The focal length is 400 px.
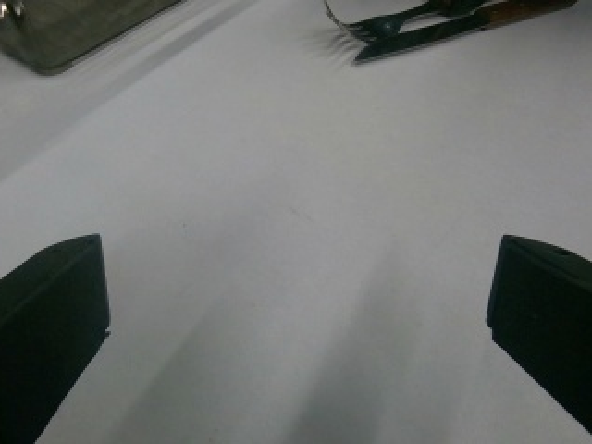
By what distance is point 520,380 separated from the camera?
0.136 meters

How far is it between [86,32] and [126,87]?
3.3 cm

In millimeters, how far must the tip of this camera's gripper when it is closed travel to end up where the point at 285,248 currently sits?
35

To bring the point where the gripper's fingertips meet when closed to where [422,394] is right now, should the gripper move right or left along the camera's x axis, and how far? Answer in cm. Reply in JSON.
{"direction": "right", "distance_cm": 3.9}

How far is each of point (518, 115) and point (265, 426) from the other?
0.662ft

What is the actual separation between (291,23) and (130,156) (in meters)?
0.139

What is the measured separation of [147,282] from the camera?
0.431 ft

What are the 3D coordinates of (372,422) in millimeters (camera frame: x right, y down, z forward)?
(22, 59, 119)

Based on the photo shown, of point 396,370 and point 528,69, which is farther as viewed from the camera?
point 528,69

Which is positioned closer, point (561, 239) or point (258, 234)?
point (258, 234)

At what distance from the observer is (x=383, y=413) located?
122 millimetres

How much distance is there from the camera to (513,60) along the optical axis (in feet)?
0.837

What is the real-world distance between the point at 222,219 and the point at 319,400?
7.2 centimetres

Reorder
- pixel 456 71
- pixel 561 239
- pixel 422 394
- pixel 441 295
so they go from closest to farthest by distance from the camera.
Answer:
1. pixel 422 394
2. pixel 441 295
3. pixel 561 239
4. pixel 456 71

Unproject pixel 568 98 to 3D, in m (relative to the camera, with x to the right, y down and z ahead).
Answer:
(0.153, -0.069, 0.239)

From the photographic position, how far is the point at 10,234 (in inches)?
5.20

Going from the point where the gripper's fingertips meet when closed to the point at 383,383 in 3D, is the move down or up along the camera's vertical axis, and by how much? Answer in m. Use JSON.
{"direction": "down", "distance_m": 0.043}

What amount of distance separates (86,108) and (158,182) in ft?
0.183

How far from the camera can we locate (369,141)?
191mm

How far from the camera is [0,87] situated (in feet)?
0.561

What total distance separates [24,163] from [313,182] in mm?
117

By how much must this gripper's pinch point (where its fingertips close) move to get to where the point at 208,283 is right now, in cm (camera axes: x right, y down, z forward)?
(-3.0, 1.4, 2.1)

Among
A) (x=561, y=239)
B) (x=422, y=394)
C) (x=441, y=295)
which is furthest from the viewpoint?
(x=561, y=239)

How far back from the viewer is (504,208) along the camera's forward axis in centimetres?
18.0

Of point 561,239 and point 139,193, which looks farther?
point 561,239

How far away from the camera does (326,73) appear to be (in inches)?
8.55

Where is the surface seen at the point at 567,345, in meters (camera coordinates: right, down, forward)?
(0.046, 0.021, 0.073)
